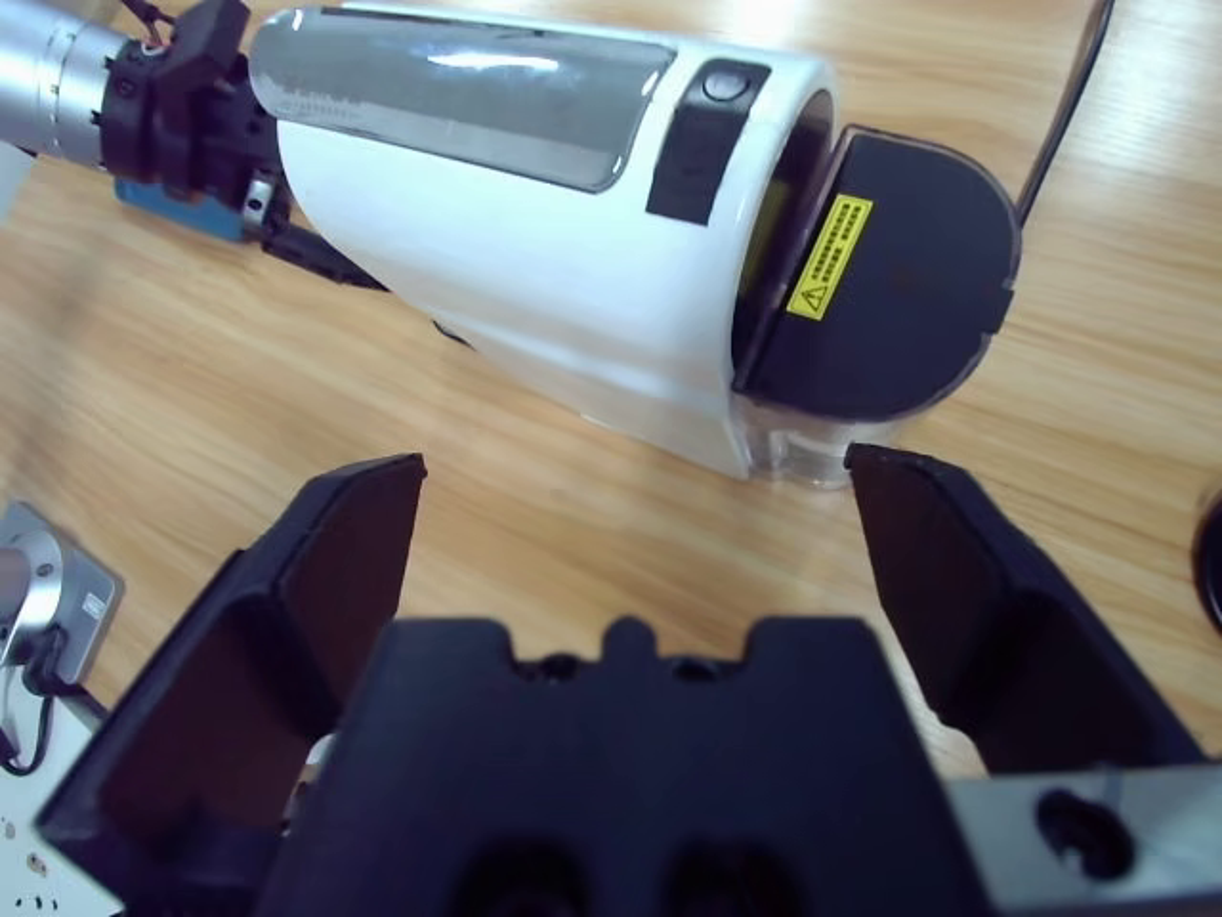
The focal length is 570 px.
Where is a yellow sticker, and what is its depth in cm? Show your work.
Position in the image: (850, 211)
Endpoints: (802, 316), (856, 198)
Size in pixels = sqrt((856 - 802)**2 + (316 - 198)**2) = 130 px
Actual size ~ 4.6 cm
Depth = focal length * actual size / size in pixels = 570 * 4.6 / 130 = 20.2 cm
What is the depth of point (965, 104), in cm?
35.9
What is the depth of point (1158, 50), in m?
0.333
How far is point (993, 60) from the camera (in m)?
0.359
